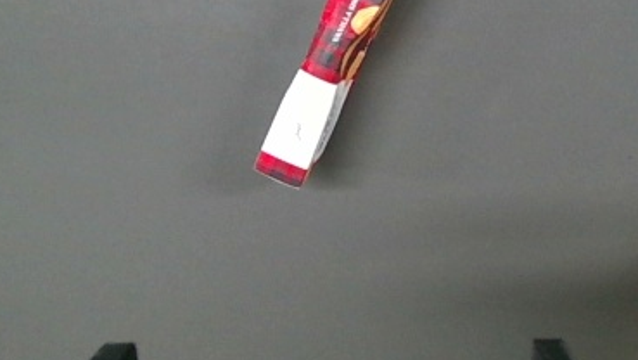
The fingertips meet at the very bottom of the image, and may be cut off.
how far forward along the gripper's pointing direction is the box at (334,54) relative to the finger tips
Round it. Roughly 38 cm.
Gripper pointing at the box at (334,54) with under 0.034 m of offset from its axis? No.
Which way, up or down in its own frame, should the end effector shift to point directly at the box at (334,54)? Up.
